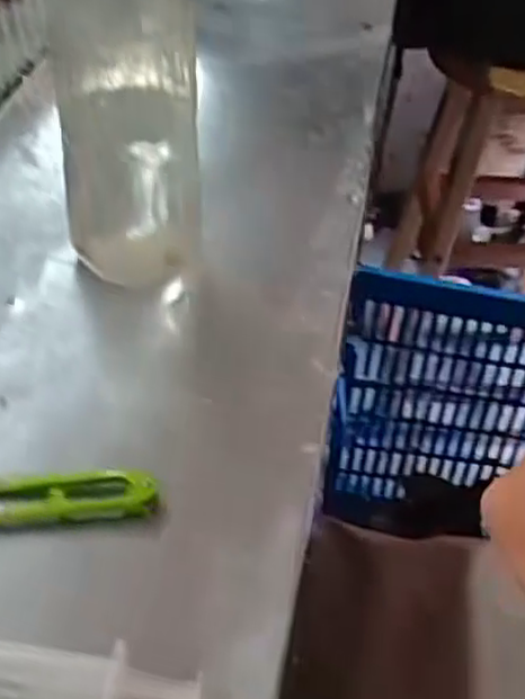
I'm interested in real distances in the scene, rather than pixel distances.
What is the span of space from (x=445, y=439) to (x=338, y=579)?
0.741 m

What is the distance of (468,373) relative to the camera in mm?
1064

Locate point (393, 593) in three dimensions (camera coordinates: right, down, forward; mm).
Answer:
(71, 133, 434)

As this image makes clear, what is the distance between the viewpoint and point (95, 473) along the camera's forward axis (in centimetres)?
31.6

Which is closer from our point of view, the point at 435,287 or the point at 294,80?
the point at 294,80

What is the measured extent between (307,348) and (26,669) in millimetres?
192

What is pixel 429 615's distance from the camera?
43.2cm

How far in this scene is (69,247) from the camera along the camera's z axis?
1.392 feet

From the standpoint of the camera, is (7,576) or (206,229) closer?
(7,576)

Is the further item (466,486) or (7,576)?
(466,486)

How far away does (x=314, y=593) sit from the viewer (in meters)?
0.432

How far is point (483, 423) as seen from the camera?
1.118 meters

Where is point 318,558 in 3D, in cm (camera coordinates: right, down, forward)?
(3.0, 11.3, 43.2)

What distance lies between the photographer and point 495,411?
110.6cm

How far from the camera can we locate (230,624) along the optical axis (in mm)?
279

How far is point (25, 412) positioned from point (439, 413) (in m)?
0.843

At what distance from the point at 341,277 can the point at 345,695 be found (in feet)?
0.725

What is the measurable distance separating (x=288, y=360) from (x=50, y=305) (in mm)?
124

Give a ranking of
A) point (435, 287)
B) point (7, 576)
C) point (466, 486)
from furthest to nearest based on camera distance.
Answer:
1. point (466, 486)
2. point (435, 287)
3. point (7, 576)

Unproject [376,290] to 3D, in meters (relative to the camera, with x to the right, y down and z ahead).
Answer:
(0.146, -0.075, 1.036)

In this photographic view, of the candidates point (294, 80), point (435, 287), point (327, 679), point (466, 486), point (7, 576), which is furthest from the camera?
point (466, 486)

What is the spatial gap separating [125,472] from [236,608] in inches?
2.78

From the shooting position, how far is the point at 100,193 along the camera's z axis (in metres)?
0.385
